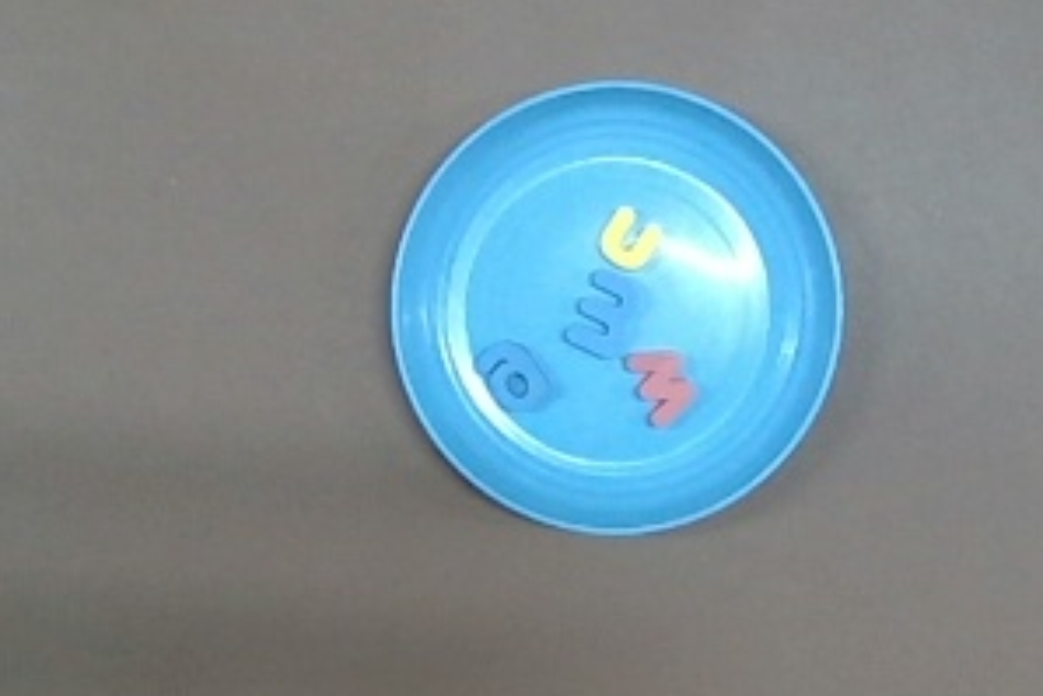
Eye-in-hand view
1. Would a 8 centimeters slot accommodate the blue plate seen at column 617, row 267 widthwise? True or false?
false
